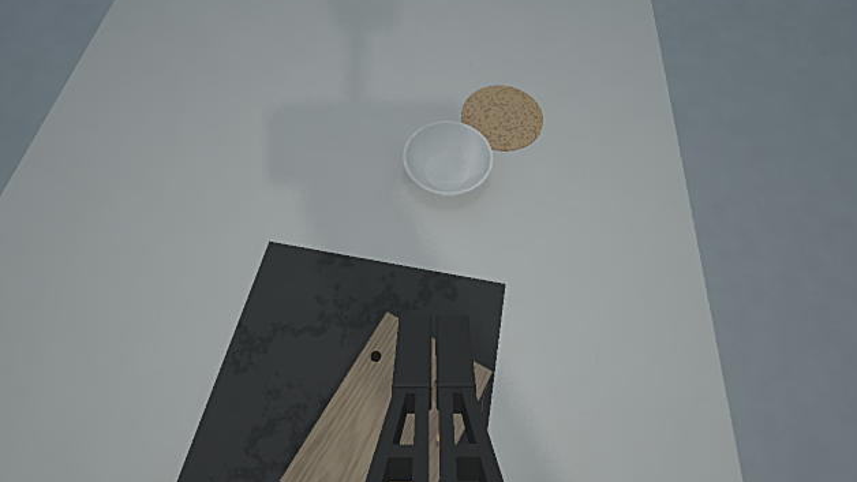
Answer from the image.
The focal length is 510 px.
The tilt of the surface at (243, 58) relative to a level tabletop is 0°.
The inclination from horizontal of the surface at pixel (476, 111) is 0°.
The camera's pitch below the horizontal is 64°.
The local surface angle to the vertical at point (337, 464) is 90°.
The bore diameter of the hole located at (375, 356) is 0.01 m.
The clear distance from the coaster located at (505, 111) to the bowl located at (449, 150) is 0.02 m.
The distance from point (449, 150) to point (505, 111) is 0.09 m.
